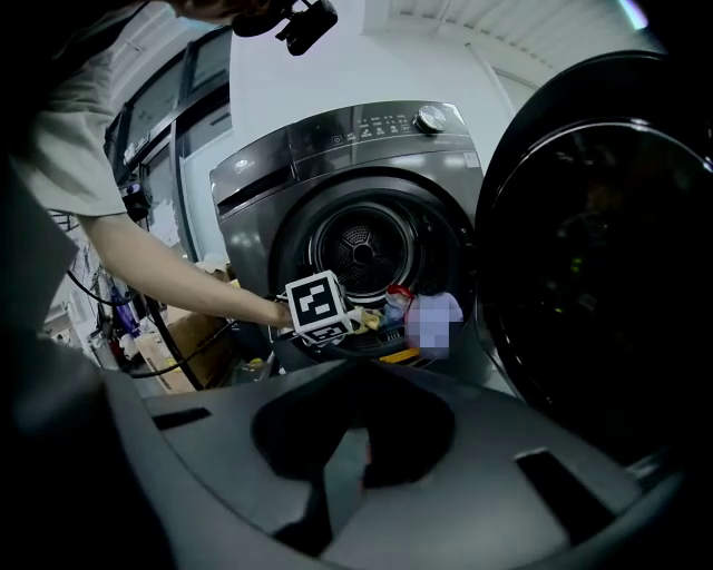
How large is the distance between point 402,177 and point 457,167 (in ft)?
0.410

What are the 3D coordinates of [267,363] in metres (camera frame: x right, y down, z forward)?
(-0.444, 0.410, 0.701)

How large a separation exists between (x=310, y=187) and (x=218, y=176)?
0.724 ft

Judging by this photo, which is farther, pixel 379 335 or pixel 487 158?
pixel 487 158

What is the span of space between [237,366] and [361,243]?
112.6cm

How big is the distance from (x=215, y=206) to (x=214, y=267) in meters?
1.049

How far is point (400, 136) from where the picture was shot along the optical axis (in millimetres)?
259

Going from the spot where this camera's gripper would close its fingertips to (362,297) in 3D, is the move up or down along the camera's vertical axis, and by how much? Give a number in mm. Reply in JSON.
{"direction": "down", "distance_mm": 45}

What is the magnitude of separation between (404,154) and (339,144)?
0.401 ft

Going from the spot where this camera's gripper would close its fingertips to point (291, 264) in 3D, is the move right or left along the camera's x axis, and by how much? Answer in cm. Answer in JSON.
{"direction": "left", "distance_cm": 13.0}

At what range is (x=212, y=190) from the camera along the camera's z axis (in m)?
0.272

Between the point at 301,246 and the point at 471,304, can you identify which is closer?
the point at 301,246

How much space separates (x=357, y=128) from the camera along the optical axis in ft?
0.824

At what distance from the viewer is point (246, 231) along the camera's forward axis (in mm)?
290

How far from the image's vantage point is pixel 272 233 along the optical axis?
0.291 m

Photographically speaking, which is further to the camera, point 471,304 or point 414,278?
point 414,278

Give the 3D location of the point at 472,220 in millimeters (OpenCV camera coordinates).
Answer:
(242, -123, 315)

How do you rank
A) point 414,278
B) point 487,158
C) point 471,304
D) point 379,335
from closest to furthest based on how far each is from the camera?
point 471,304 < point 379,335 < point 414,278 < point 487,158

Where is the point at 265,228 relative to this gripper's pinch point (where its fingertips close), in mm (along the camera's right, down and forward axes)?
(-172, -147, 182)

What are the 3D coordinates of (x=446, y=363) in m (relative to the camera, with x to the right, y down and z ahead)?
(0.234, 0.233, 0.404)

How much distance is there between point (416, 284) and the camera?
786 millimetres

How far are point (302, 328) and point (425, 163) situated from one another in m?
0.353

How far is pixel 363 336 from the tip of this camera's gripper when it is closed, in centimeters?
33.7

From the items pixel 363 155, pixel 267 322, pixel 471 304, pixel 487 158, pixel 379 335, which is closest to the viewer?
pixel 267 322

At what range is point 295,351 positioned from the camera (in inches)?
14.57

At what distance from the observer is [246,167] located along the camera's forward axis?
0.856 ft

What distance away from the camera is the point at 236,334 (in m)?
0.820
